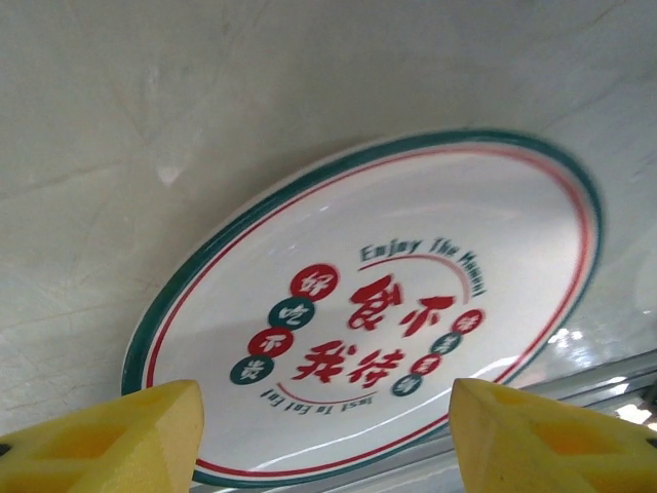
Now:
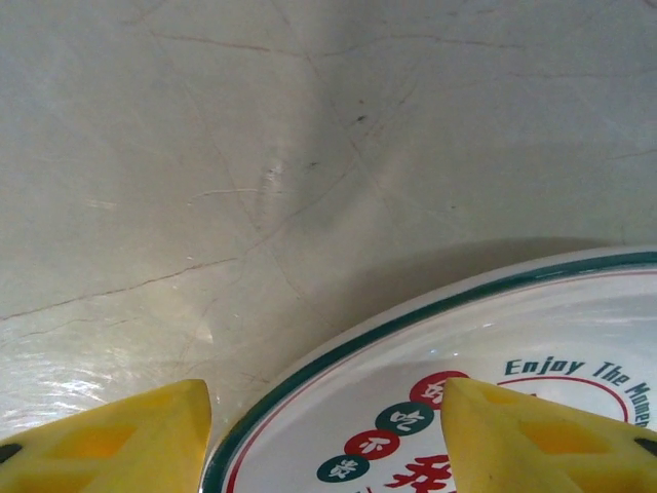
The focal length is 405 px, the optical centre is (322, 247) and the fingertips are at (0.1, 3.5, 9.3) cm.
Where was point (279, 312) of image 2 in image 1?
[167, 215]
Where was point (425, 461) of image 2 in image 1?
[320, 350]
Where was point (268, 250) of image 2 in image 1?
[152, 152]
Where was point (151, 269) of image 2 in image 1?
[38, 175]
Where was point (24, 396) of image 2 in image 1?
out of view
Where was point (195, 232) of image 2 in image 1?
[80, 136]
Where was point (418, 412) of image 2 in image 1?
[302, 305]
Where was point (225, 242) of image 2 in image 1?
[110, 146]
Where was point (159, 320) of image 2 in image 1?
[49, 228]
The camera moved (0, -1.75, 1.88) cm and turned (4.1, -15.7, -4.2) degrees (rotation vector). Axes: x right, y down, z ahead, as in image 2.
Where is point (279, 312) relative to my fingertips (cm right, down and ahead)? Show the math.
In image 1: (167, 215)
Lens distortion: small
Without the rotation = (167, 215) rotated by (-4.1, 15.7, 4.2) degrees = (287, 239)
Disparity in y = 239 - 312 = -73 px
Pixels from centre = 239 - 247 = -8 px
Depth = (focal length · move down - pixels from centre · move ahead) / disparity = (405 · (-1.75) - (-8) · 1.88) / (-73) = (-708.75 - (-15.04)) / (-73) = -693.71 / (-73) = 9.5 cm
Right of the camera = (x - centre x) · depth / focal length = (279 - 322) · 9.5 / 405 = -1.0 cm
Down from the camera = (y - centre y) · depth / focal length = (312 - 247) · 9.5 / 405 = 1.5 cm
Offset = (right, down, depth) - fingertips = (-1.0, 1.5, 9.5) - (0.1, 3.5, 9.3) = (-1.1, -2.0, 0.2) cm
Would closing now pinch that exact spot? maybe
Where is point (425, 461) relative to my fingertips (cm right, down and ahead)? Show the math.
In image 1: (320, 350)
Lens distortion: small
Without the rotation = (320, 350) rotated by (-4.1, 15.7, 4.2) degrees = (426, 390)
Disparity in y = 390 - 461 = -71 px
Pixels from centre = 390 - 247 = 143 px
Depth = (focal length · move down - pixels from centre · move ahead) / disparity = (405 · (-1.75) - 143 · 1.88) / (-71) = (-708.75 - 268.84) / (-71) = -977.59 / (-71) = 13.8 cm
Right of the camera = (x - centre x) · depth / focal length = (425 - 322) · 13.8 / 405 = 3.5 cm
Down from the camera = (y - centre y) · depth / focal length = (461 - 247) · 13.8 / 405 = 7.3 cm
Offset = (right, down, depth) - fingertips = (3.5, 7.3, 13.8) - (0.1, 3.5, 9.3) = (3.4, 3.8, 4.5) cm
Would closing now pinch that exact spot? no
